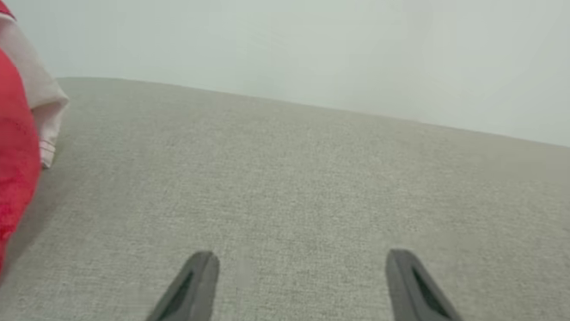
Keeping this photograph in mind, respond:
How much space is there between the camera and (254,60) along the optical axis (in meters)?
0.67

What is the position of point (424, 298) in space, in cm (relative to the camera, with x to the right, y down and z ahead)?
(2.9, 2.8, 8.5)

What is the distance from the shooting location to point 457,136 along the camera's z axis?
0.42 m

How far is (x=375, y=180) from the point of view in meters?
0.31

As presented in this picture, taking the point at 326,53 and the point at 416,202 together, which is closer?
the point at 416,202

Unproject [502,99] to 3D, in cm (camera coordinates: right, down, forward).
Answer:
(34.5, -9.7, 67.4)

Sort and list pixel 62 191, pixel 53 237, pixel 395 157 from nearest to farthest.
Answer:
pixel 53 237 → pixel 62 191 → pixel 395 157

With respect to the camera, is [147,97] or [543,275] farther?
[147,97]

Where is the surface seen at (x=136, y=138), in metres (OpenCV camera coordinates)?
(-0.115, -0.017, 0.335)

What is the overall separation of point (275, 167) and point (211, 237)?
92 millimetres

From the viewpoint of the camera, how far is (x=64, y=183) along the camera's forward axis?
0.893 feet

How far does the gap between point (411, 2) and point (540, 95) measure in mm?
258

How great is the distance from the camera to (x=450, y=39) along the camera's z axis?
63.6 centimetres

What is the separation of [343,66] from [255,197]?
17.14 inches

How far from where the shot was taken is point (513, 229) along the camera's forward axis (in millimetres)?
279

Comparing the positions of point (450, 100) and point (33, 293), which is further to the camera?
point (450, 100)

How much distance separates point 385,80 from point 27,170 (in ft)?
1.84

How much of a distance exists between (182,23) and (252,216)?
1.560 feet

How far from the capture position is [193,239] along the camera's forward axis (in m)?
0.23

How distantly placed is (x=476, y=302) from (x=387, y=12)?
49.8cm

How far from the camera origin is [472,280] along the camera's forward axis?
233 millimetres

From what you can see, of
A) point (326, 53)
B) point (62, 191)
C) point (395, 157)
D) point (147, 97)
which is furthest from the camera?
point (326, 53)

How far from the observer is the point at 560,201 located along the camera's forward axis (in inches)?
12.58
